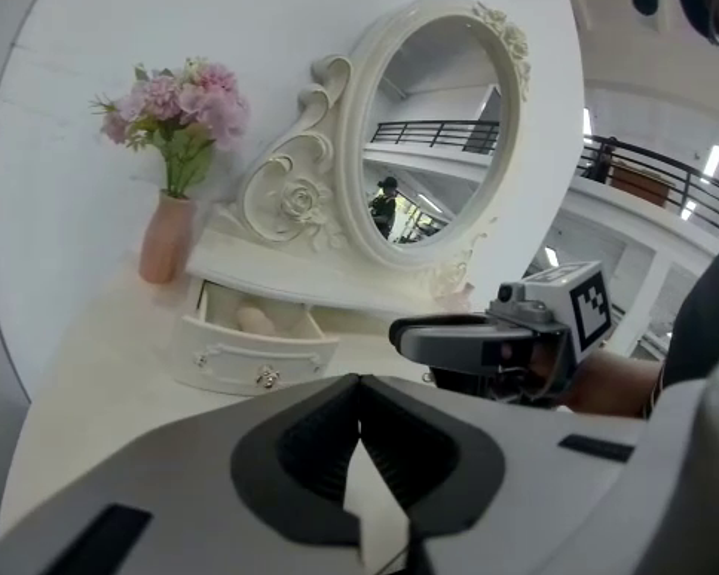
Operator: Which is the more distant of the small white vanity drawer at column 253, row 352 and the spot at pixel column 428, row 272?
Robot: spot at pixel column 428, row 272
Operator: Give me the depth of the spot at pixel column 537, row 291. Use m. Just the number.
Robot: 0.175
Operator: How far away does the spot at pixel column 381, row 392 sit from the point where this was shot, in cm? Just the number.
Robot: 9.3
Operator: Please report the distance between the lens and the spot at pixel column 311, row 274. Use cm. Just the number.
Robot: 36.9
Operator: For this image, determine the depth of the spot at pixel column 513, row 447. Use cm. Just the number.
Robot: 4.7
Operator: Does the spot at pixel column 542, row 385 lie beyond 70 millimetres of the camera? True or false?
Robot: True
